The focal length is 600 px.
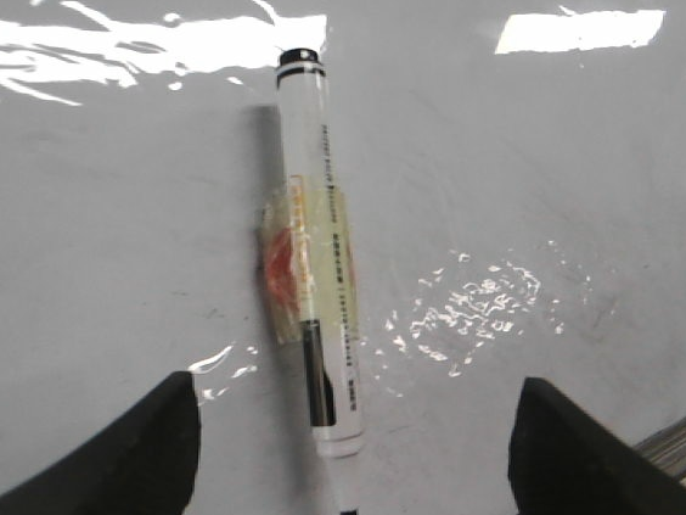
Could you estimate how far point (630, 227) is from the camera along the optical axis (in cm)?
26.9

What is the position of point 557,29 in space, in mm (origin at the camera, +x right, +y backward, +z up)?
(97, -267, 102)

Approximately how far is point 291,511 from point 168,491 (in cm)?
8.0

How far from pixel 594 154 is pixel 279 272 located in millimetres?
168

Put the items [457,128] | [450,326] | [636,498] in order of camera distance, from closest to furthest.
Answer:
[636,498], [450,326], [457,128]

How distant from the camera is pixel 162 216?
16.7 cm

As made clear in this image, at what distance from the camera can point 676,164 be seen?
0.295 m

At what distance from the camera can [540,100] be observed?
0.255 metres

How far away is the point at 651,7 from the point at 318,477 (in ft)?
0.939

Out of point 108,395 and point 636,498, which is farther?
point 108,395

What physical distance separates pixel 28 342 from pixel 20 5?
0.088 m

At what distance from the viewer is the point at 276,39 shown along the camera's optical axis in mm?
198

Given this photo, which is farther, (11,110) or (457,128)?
(457,128)

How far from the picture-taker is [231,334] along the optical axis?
17.0cm

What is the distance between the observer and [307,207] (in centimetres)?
15.9

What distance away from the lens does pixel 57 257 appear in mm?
154

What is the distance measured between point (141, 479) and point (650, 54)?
31.2 cm

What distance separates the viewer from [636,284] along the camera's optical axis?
263 mm

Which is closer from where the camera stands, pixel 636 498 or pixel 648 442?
pixel 636 498

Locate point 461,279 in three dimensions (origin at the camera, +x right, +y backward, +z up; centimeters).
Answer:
(4.1, -20.8, -0.8)

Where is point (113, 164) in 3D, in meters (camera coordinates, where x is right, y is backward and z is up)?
(-0.061, -0.163, 0.025)

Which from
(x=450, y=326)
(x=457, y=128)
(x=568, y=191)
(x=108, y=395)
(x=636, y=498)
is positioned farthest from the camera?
(x=568, y=191)
